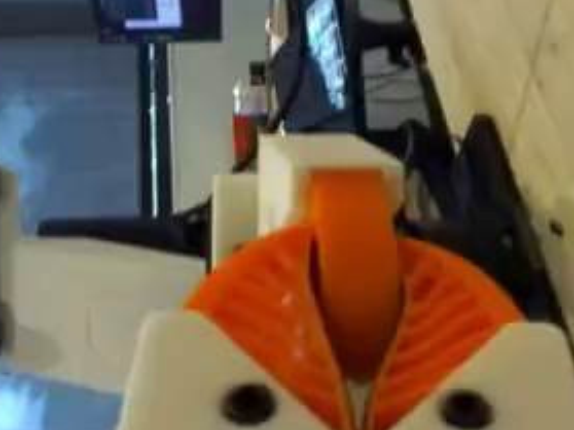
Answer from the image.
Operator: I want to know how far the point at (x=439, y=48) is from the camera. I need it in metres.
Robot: 0.590 m.
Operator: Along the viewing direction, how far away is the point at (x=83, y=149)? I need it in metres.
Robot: 2.971 m.
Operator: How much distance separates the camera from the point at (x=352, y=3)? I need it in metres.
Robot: 0.771 m.
